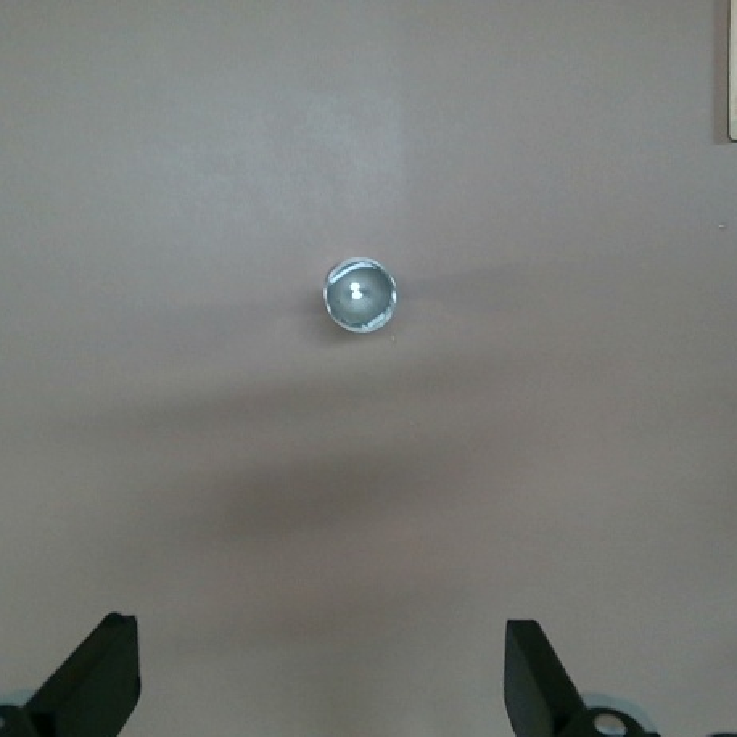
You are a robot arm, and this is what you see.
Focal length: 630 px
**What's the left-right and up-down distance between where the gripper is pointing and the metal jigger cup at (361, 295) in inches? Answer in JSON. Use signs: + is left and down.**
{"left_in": -0.3, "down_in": -4.2}

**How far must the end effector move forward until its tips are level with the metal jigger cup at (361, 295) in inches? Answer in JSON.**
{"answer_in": 11.7}

